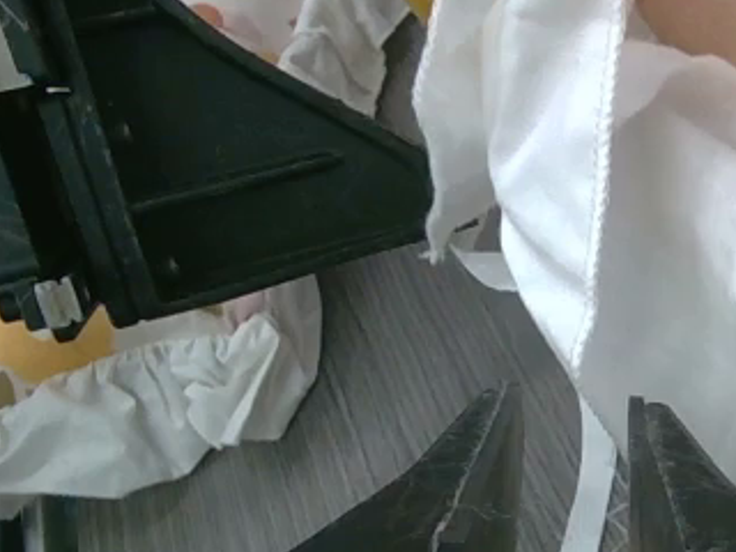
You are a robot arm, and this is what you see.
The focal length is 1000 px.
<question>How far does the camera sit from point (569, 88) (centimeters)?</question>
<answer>14.6 cm.</answer>
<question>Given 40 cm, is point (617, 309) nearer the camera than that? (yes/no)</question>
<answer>Yes.</answer>
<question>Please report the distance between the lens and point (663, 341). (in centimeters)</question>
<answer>15.6 cm.</answer>
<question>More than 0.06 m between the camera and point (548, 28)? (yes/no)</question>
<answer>Yes.</answer>
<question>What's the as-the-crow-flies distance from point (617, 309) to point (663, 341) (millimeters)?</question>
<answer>10 mm.</answer>
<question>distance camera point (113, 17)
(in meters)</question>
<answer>0.220 m.</answer>
